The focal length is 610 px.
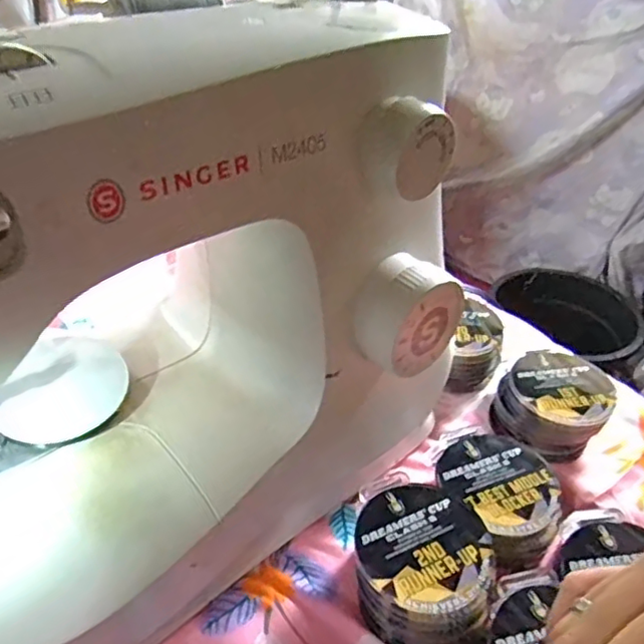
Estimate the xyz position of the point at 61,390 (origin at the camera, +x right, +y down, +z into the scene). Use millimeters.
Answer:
(-144, 38, 340)

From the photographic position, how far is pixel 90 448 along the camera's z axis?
1.057 feet

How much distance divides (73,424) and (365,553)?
0.17 meters

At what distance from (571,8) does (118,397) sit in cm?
140.8

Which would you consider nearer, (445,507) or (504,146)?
(445,507)

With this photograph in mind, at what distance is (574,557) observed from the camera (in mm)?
347

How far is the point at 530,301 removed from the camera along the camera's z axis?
144.8cm

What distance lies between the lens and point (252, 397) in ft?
1.16

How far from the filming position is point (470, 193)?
1.65 metres

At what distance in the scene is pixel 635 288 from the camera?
1398 mm

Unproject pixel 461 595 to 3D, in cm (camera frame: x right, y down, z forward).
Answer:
(7.2, 14.1, 31.5)

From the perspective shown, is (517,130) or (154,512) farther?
(517,130)

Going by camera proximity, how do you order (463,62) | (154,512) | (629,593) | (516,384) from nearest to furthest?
(629,593), (154,512), (516,384), (463,62)

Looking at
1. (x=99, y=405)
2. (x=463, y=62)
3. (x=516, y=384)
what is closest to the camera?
(x=99, y=405)

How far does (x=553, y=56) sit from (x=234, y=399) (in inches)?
53.48

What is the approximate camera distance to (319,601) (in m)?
0.35

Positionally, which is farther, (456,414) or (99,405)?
(456,414)

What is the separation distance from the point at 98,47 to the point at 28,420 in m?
0.20

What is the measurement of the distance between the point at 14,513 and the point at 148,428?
74mm

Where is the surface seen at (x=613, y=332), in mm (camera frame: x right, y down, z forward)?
(639, 23, 1335)

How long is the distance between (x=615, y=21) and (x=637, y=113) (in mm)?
205

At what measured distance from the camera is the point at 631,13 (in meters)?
1.30

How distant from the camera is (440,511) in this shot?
351mm
